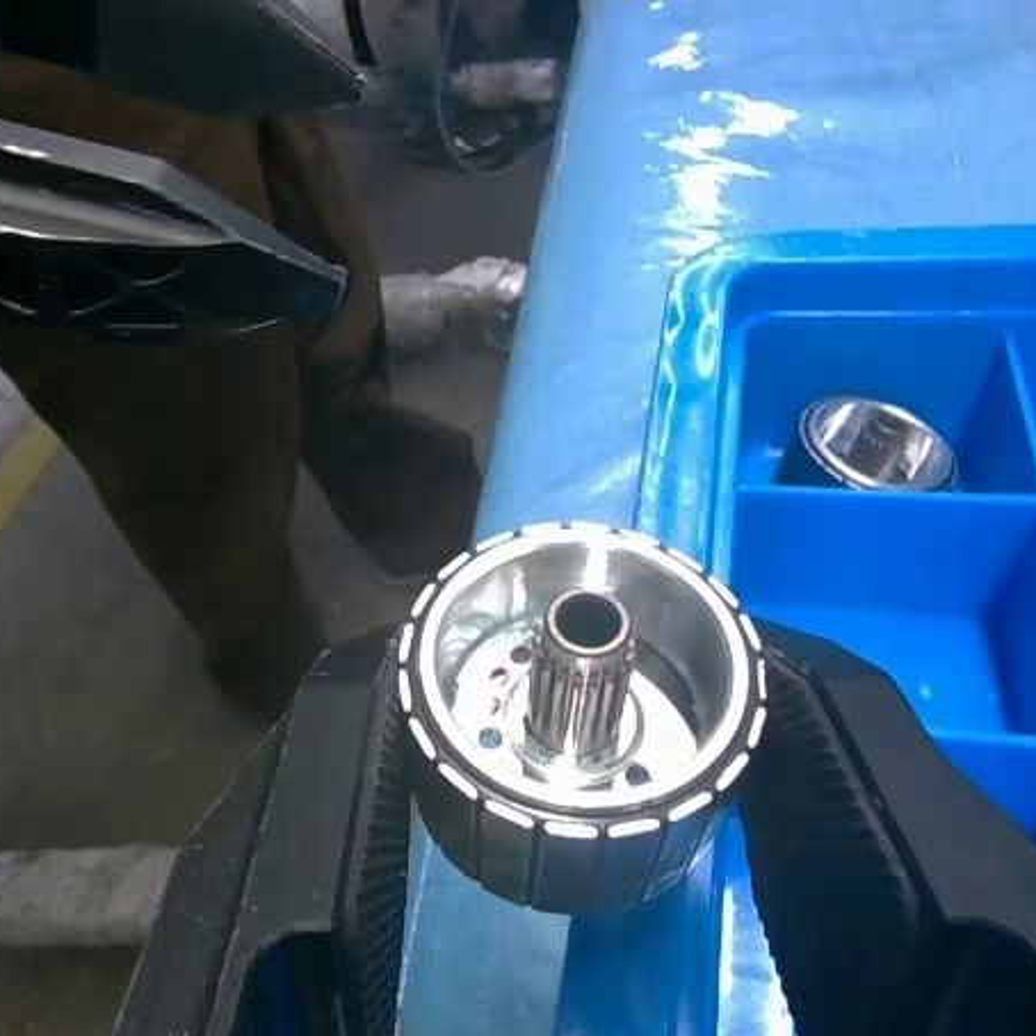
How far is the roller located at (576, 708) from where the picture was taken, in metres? approx. 0.083 m
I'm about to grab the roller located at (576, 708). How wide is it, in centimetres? approx. 3.3 cm
